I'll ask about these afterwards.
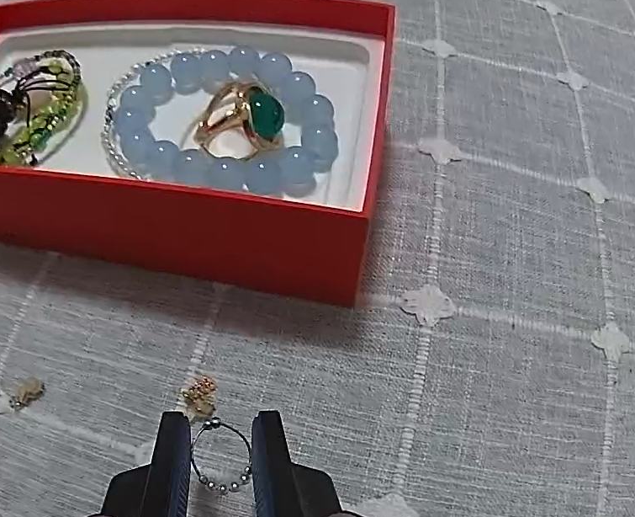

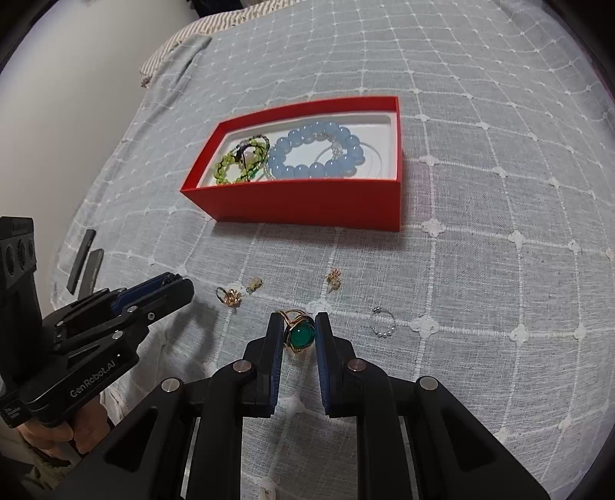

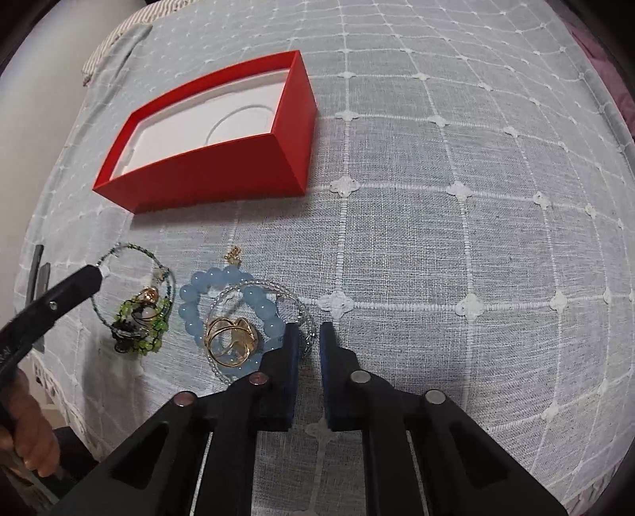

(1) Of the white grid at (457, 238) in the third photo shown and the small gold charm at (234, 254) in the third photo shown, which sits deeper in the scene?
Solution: the small gold charm
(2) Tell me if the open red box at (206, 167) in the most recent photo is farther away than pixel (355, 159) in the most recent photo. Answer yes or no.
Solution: no
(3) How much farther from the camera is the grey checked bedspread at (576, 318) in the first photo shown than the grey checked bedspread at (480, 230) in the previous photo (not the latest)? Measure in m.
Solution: 0.036 m
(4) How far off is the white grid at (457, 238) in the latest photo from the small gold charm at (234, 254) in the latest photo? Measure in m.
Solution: roughly 0.133 m
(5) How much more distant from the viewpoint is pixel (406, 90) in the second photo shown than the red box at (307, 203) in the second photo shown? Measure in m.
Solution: roughly 0.063 m
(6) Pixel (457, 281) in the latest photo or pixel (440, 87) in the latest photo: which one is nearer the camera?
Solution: pixel (457, 281) in the latest photo
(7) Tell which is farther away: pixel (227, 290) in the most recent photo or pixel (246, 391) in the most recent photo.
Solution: pixel (227, 290) in the most recent photo
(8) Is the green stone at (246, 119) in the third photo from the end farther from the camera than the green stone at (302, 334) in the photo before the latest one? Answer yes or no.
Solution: yes
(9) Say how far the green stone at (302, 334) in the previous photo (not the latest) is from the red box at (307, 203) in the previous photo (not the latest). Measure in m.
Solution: roughly 0.087 m
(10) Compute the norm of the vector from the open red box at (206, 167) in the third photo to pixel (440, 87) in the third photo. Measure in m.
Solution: roughly 0.209 m
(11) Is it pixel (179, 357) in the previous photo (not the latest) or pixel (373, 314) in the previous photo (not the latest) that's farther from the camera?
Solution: pixel (179, 357) in the previous photo (not the latest)
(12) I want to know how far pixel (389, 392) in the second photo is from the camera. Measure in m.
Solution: roughly 0.062 m
